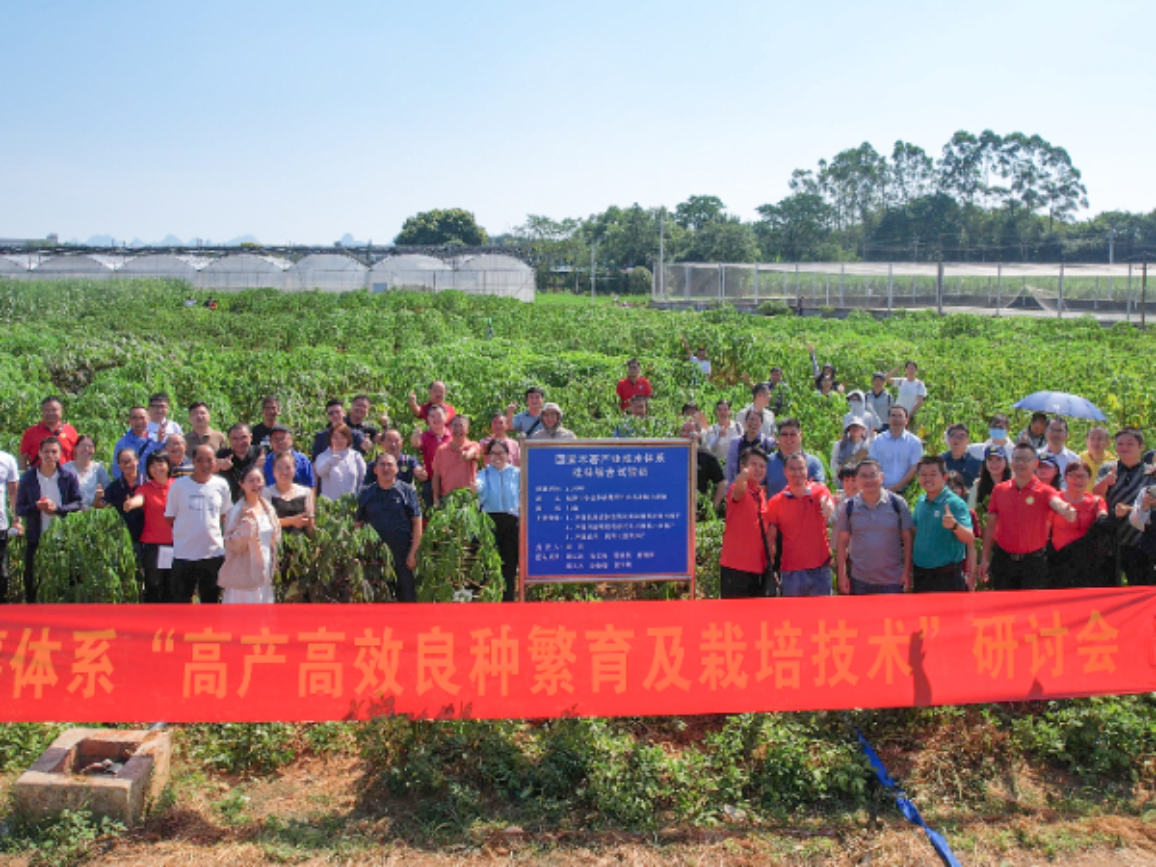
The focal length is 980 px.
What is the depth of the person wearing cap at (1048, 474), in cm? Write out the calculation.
Opposite edges: (1039, 454), (1059, 490)
Real span ≈ 29.0 cm
Span in the image = √((1059 − 1039)² + (490 − 454)²) = 41 px
Depth = focal length × real span ÷ span in the image = 980 × 29.0 ÷ 41 = 693.2 cm
